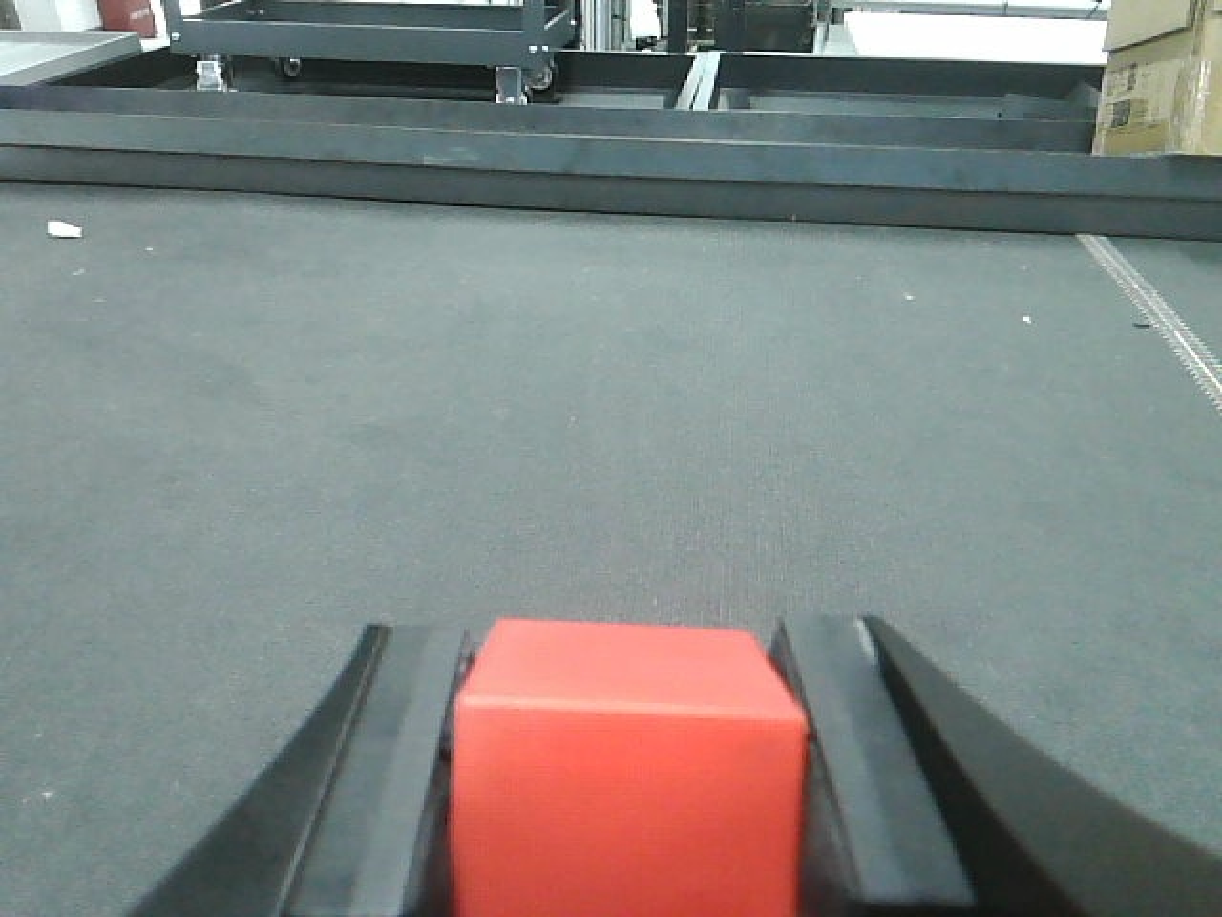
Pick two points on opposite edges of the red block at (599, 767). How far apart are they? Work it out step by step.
Real size ≈ 3.3 cm
Opposite edges: (453, 767), (804, 767)
Size in the image = 804 − 453 = 351 px
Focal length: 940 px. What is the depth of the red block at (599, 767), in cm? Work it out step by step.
Distance from the camera = focal length × real size ÷ size in the image = 940 × 3.3 ÷ 351 = 8.8 cm
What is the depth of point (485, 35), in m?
1.579
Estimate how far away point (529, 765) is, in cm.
9.0
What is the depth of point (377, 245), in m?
0.911
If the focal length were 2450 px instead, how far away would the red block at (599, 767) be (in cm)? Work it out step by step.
Distance from the camera = focal length × real size ÷ size in the image = 2450 × 3.3 ÷ 351 = 23.0 cm
